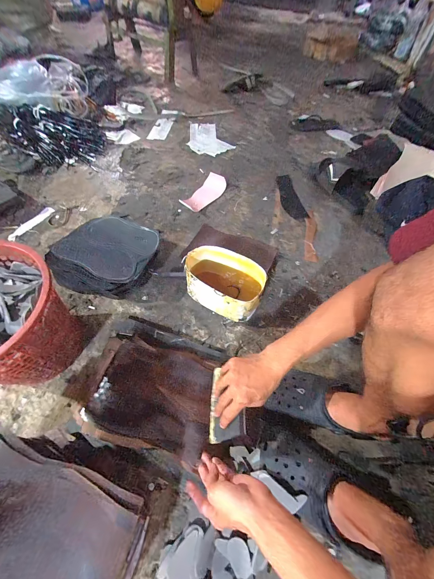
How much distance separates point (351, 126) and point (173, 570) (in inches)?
64.23

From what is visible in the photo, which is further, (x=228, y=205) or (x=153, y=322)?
(x=228, y=205)

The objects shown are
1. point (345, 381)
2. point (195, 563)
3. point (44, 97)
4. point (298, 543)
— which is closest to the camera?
point (298, 543)

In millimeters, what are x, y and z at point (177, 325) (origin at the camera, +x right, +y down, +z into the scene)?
(-107, 97, 636)

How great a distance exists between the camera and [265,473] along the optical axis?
17.03 inches

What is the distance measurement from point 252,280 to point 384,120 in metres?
1.197

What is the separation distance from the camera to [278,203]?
852mm

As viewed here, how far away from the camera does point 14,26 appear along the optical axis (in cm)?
129.1

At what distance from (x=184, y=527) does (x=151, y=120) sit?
1422mm

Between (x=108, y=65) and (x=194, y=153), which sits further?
(x=108, y=65)

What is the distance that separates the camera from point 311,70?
137.5 cm

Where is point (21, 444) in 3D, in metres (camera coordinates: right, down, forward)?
(-0.306, 0.241, 0.371)

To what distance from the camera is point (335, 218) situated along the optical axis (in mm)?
833

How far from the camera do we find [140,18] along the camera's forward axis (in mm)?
1298

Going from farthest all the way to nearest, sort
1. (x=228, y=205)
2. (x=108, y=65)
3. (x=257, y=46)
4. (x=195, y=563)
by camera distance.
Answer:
(x=108, y=65) > (x=257, y=46) > (x=228, y=205) > (x=195, y=563)

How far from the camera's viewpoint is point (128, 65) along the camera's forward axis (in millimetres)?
1530

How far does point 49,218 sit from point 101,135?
48.8 cm

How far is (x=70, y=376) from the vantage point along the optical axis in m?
0.563

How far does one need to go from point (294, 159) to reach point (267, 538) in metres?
1.166

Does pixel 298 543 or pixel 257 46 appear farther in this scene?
pixel 257 46

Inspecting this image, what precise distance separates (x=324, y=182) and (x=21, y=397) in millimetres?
1128

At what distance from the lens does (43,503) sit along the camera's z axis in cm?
33.0

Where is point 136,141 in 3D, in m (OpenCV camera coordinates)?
(-0.355, -0.652, 1.045)
